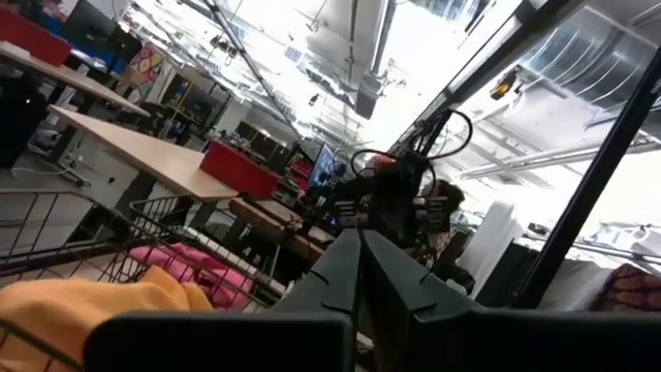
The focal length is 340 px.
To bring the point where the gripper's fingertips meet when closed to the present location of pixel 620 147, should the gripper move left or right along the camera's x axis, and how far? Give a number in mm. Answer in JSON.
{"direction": "right", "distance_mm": 586}

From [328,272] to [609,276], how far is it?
10.112 feet

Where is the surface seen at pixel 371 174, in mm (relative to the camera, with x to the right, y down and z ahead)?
(63, -24, 551)

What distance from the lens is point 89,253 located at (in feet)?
1.659

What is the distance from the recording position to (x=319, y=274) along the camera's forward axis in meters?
0.073

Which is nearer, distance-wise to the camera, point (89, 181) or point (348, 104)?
point (89, 181)

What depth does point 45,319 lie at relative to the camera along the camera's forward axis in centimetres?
18.9

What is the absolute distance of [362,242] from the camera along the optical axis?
3.70 inches

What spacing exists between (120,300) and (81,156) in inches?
158.52

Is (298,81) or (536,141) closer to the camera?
(536,141)

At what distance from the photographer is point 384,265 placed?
0.079 metres

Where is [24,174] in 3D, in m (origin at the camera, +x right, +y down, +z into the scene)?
(-2.511, -0.119, 2.690)

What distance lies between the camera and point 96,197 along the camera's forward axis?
3052 millimetres

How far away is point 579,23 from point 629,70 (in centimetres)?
44.2

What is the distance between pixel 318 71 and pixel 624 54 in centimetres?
401.6

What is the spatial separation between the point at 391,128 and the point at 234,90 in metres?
2.586

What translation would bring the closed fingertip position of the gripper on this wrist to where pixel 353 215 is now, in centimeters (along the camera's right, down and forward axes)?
(2.4, 2.4, 43.7)

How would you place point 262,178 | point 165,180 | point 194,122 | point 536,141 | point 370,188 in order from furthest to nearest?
1. point 194,122
2. point 536,141
3. point 262,178
4. point 165,180
5. point 370,188

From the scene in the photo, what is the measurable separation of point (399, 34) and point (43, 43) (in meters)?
3.122

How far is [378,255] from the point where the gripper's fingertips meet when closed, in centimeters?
2.5

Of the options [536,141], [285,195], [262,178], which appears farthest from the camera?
[536,141]

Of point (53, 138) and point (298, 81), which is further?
point (298, 81)

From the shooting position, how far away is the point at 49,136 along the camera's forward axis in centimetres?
327.0

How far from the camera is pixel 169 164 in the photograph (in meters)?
1.668

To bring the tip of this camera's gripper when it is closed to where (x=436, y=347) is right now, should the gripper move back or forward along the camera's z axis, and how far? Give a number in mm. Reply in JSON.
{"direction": "back", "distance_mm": 58}

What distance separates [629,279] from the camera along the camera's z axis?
2260 millimetres

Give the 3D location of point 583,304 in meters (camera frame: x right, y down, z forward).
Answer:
(1.841, 0.850, 2.433)
